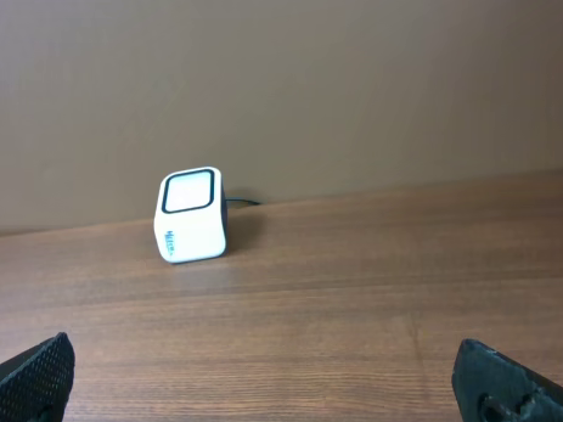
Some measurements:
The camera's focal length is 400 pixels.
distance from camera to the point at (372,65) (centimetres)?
54.5cm
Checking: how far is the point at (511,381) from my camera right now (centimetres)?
7.5cm
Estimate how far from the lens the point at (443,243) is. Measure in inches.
18.2in
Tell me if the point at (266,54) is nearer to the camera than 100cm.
Yes
